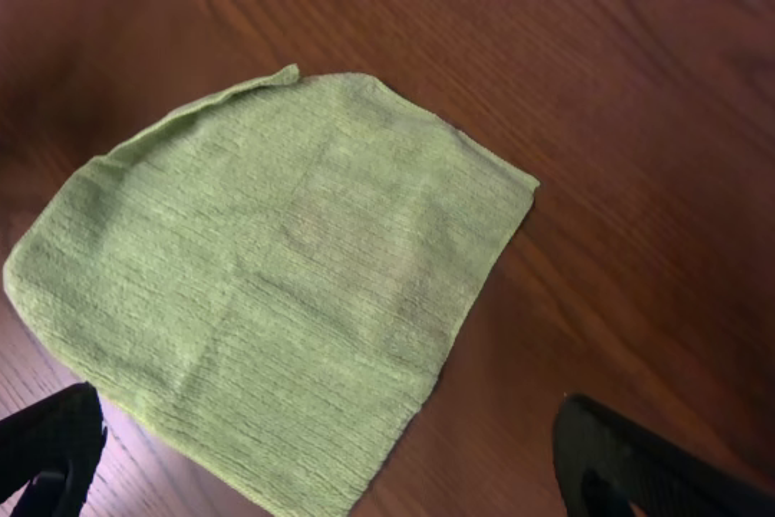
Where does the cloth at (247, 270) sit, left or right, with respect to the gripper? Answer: left
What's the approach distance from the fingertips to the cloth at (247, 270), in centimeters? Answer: 22.7 cm
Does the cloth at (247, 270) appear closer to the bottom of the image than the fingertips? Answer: no
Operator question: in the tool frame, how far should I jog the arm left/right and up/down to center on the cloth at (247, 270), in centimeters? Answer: left by 5.7 cm, down by 7.7 cm
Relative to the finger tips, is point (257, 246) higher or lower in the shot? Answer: higher
